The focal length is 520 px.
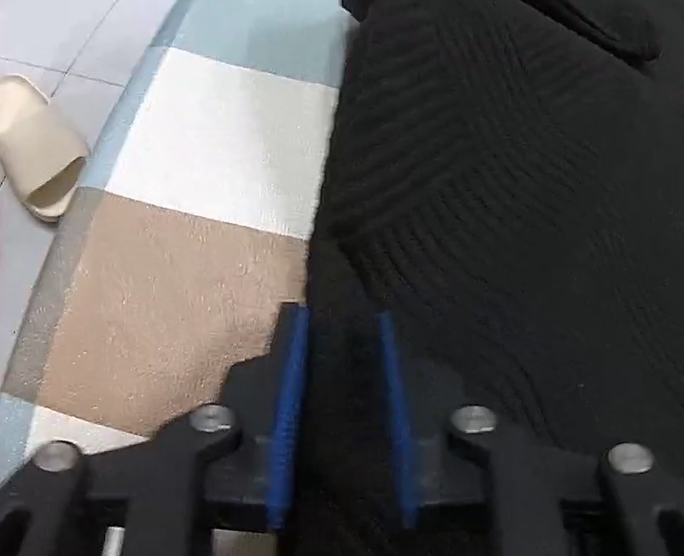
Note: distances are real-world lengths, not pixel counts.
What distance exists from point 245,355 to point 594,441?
10.6cm

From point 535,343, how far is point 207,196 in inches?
4.38

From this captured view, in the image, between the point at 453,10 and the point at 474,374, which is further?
the point at 453,10

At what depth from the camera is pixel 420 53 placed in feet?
0.534

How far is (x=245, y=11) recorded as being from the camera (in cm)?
19.8

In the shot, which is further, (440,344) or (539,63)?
(539,63)

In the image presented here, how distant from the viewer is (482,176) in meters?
0.156

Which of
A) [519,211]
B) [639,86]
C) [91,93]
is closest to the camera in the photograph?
[519,211]

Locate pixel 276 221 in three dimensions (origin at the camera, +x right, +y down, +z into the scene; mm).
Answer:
(-21, -18, 164)

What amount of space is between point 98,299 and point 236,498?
3.65 inches

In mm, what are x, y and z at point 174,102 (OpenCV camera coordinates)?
(-61, -62, 171)

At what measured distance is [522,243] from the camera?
15.3 cm

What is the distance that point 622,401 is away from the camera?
143 mm

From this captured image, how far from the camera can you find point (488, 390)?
13.3 cm

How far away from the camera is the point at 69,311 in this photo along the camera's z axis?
13.4 cm

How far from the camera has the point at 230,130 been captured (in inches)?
6.80

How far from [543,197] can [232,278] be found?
0.339 feet

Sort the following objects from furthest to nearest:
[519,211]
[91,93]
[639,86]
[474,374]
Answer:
[91,93] → [639,86] → [519,211] → [474,374]

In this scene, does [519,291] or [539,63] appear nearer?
[519,291]

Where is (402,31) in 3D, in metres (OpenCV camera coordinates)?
(0.022, -0.086, 0.165)

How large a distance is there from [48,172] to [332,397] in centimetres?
66.6

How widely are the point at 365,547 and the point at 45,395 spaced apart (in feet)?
0.301

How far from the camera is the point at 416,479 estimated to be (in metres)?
0.072
